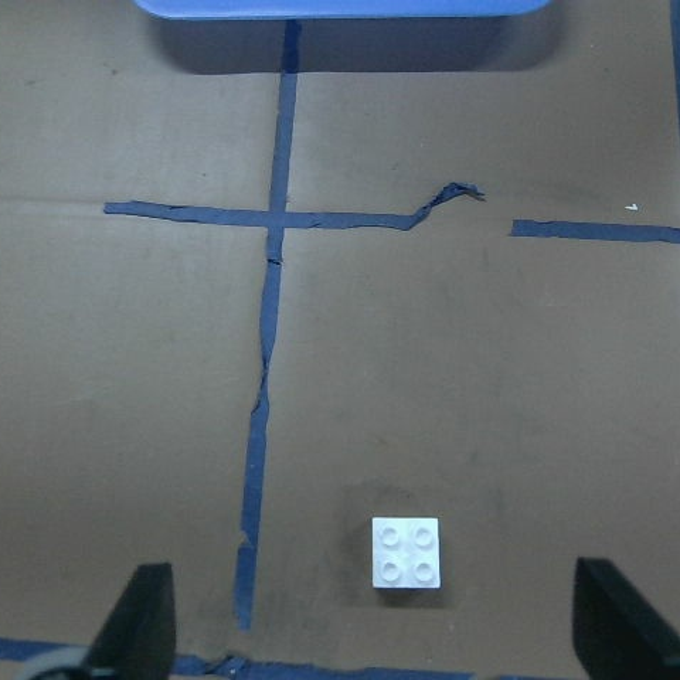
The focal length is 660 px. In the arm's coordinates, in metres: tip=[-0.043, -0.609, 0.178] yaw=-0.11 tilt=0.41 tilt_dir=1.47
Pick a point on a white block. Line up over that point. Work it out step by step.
White block: at (405, 541)
Going straight down, the gripper lands at: (351, 561)
Gap right in the image ~ 0.025 m
Gap up in the image ~ 0.008 m
Image right, in the arm's axes = (cos(yaw), sin(yaw)) = (cos(-0.11), sin(-0.11)) = (0.994, -0.110)
Image up, in the arm's axes = (-sin(yaw), cos(yaw)) = (0.110, 0.994)
Move = gap right * image right + gap up * image up = 0.025 * (0.994, -0.110) + 0.008 * (0.110, 0.994) = (0.026, 0.005) m
Goal = tip + move = (-0.043, -0.609) + (0.026, 0.005) = (-0.017, -0.604) m
Length of the move = sqrt(0.026**2 + 0.005**2) = 0.026 m
Lined up to begin with (within 0.02 m)? 0.026 >= 0.02, so no
